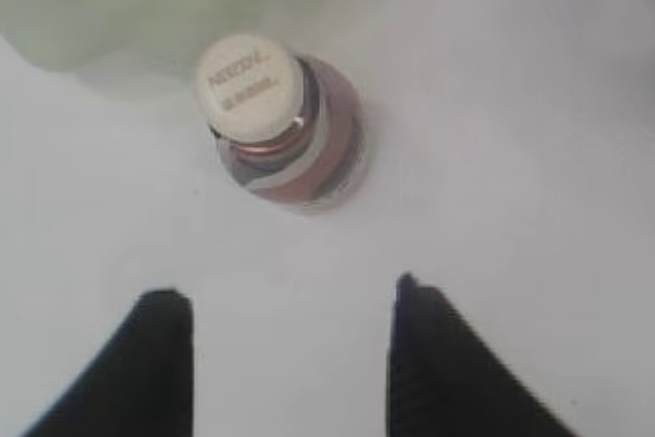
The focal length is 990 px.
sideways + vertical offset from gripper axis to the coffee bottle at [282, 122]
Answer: It's 0.1 centimeters left and 4.0 centimeters down in the gripper's frame.
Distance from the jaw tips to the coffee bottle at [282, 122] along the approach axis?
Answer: The coffee bottle at [282, 122] is 17.1 centimeters ahead.
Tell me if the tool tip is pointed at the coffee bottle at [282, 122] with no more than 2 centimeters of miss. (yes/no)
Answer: No
